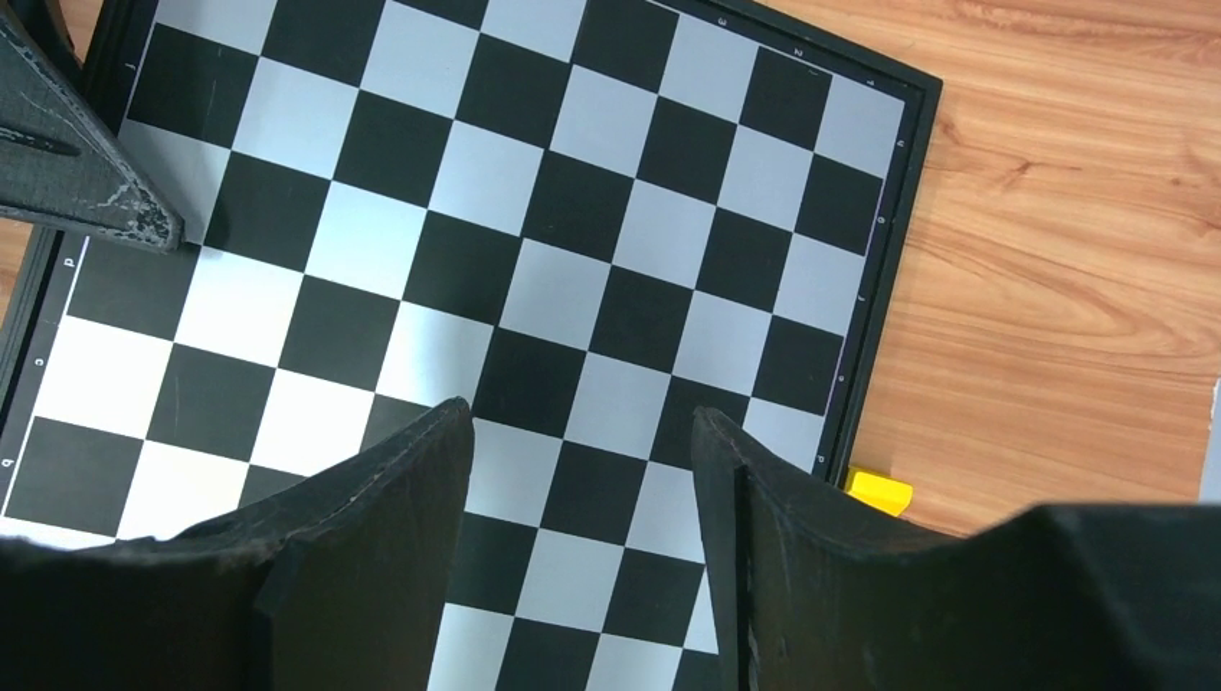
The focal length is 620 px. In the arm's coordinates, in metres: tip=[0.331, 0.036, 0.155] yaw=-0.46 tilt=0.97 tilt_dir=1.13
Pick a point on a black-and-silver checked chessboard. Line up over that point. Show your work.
Black-and-silver checked chessboard: pixel (536, 202)
Where the gripper would land: (600, 409)
Offset right in the image ≈ -0.024 m
Offset up in the image ≈ 0.080 m
Image right, in the arm's axes = (cos(yaw), sin(yaw)) = (cos(-0.46), sin(-0.46)) = (0.896, -0.444)
Image up, in the arm's axes = (-sin(yaw), cos(yaw)) = (0.444, 0.896)
Move = offset right · image right + offset up · image up = -0.024 · (0.896, -0.444) + 0.080 · (0.444, 0.896) = (0.014, 0.082) m
New position = tip + move = (0.331, 0.036) + (0.014, 0.082) = (0.345, 0.118) m
Distance to move = √(0.014² + 0.082²) = 0.083 m
Lined up before moving (within 0.02 m)? 0.083 ≥ 0.02, so no
